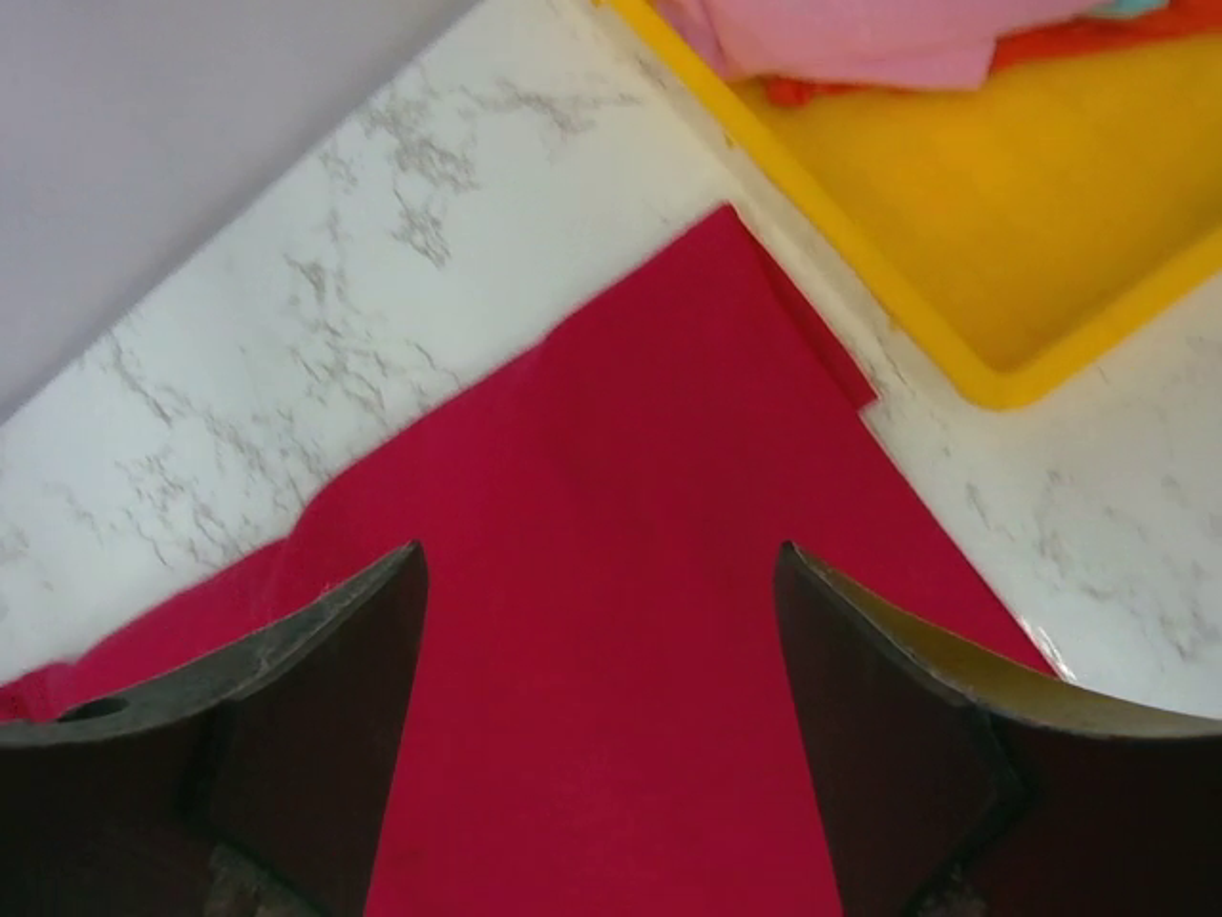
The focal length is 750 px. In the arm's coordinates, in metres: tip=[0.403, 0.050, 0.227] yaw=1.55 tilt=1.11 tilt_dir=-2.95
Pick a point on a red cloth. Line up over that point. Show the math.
Red cloth: at (600, 759)
Going straight down, the gripper lands at: (781, 589)
Offset right in the image ≈ -0.088 m
Offset up in the image ≈ -0.078 m
Image right, in the arm's axes = (cos(yaw), sin(yaw)) = (cos(1.55), sin(1.55)) = (0.021, 1.000)
Image up, in the arm's axes = (-sin(yaw), cos(yaw)) = (-1.000, 0.021)
Move = offset right * image right + offset up * image up = -0.088 * (0.021, 1.000) + (-0.078) * (-1.000, 0.021) = (0.076, -0.090) m
Target = tip + move = (0.403, 0.050) + (0.076, -0.090) = (0.479, -0.040) m
Distance to move = sqrt(0.076^2 + (-0.090)^2) = 0.118 m
Lined up before the move (within 0.02 m)? 0.118 >= 0.02, so no
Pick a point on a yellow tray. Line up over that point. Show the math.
Yellow tray: at (1024, 218)
Going straight down, the gripper lands at: (781, 589)
Offset right in the image ≈ 0.114 m
Offset up in the image ≈ 0.155 m
Image right, in the arm's axes = (cos(yaw), sin(yaw)) = (cos(1.55), sin(1.55)) = (0.021, 1.000)
Image up, in the arm's axes = (-sin(yaw), cos(yaw)) = (-1.000, 0.021)
Move = offset right * image right + offset up * image up = 0.114 * (0.021, 1.000) + 0.155 * (-1.000, 0.021) = (-0.153, 0.117) m
Target = tip + move = (0.403, 0.050) + (-0.153, 0.117) = (0.250, 0.167) m
Distance to move = sqrt((-0.153)^2 + 0.117^2) = 0.193 m
Lined up before the move (within 0.02 m)? 0.193 >= 0.02, so no
